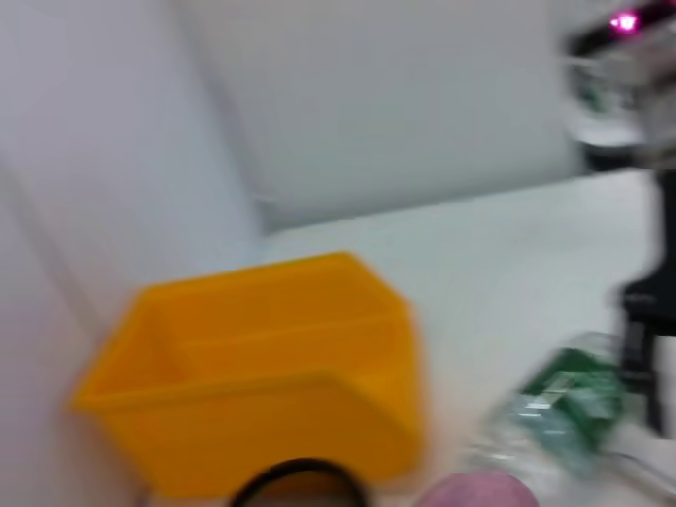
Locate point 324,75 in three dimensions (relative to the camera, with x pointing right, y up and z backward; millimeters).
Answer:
(-7, 212, -754)

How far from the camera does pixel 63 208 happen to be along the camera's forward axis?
0.470 metres

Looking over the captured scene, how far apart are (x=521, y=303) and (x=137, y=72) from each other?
1.352 ft

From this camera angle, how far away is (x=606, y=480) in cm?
41.0

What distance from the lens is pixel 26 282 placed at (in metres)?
0.423

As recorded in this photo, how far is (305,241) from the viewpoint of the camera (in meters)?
0.797

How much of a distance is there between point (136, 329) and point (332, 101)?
389 millimetres

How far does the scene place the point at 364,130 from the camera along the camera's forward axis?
30.89 inches

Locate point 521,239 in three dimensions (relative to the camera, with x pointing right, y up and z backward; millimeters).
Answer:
(198, 18, -671)

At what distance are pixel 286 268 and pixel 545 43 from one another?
1.339 feet

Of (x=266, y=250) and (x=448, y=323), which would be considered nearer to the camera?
(x=448, y=323)

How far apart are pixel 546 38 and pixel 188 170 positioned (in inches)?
16.02

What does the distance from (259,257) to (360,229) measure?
0.130 m

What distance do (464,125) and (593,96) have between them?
4.795 feet

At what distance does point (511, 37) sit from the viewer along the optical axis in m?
0.701

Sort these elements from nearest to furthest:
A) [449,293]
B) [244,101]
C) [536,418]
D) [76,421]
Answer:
[536,418], [76,421], [449,293], [244,101]

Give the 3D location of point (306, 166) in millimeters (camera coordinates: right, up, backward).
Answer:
(-31, 116, -824)

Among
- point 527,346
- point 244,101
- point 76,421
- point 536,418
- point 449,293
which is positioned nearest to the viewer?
point 536,418

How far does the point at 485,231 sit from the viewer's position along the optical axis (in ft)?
2.304

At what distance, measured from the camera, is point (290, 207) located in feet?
2.825

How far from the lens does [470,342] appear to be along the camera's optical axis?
0.556m

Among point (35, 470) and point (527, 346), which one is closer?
point (35, 470)

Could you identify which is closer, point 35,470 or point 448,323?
point 35,470
